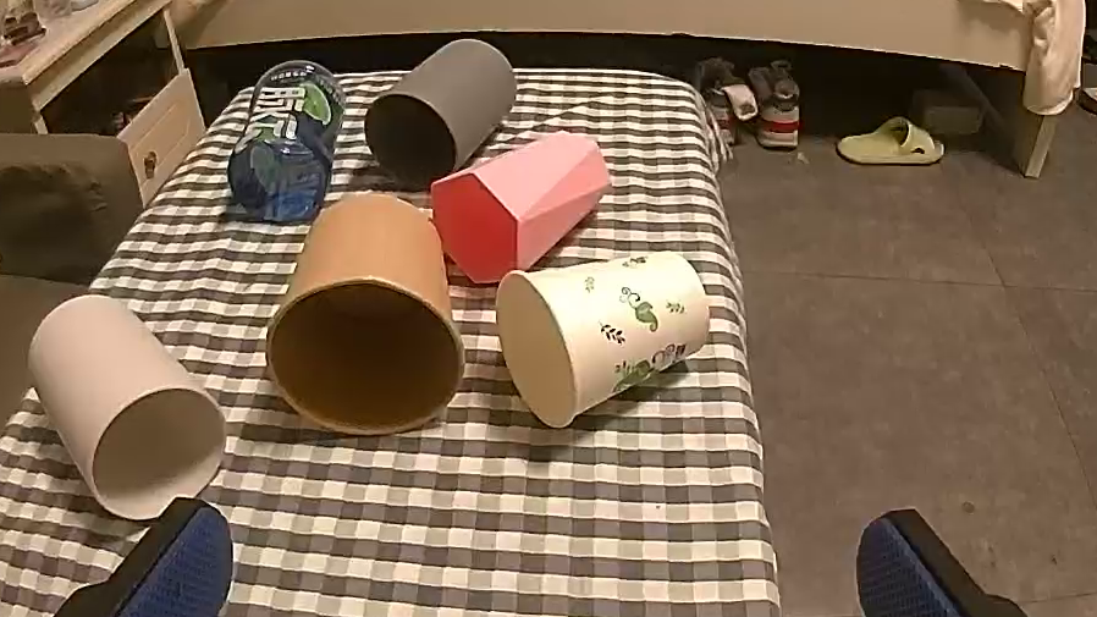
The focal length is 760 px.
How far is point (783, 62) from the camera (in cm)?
146.6
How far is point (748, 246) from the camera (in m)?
1.227
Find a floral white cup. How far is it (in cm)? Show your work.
Location: (605, 332)
Edges: (595, 263), (615, 396)
Size in the image = √((615 - 595)² + (396 - 263)²) = 134 px
True size ≈ 5.7 cm
Depth = focal length × true size / size in the image = 760 × 5.7 / 134 = 32.3 cm
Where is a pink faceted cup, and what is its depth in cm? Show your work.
Location: (525, 198)
Edges: (501, 155), (547, 252)
Size in the image = √((547 - 501)² + (252 - 155)²) = 107 px
True size ≈ 5.7 cm
Depth = focal length × true size / size in the image = 760 × 5.7 / 107 = 40.5 cm
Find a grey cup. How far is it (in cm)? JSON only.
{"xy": [436, 113], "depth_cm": 47.2}
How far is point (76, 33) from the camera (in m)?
0.933
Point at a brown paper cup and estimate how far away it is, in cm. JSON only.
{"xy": [367, 314], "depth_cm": 38.8}
